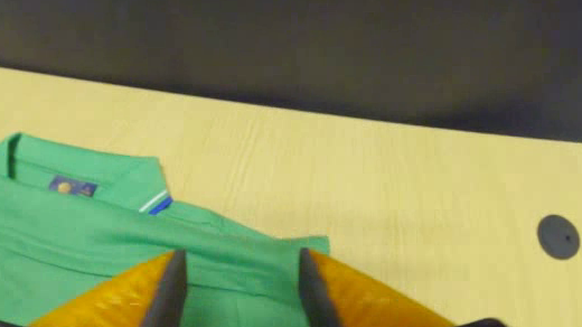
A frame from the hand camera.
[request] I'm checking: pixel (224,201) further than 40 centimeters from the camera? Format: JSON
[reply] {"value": false}
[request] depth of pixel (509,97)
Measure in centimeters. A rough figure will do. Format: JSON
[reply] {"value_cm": 31}
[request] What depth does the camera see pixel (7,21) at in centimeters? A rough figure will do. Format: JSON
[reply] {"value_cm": 28}
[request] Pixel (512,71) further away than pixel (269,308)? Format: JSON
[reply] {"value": true}
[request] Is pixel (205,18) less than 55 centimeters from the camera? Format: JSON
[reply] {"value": true}
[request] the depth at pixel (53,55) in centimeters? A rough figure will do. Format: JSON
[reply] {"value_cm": 32}
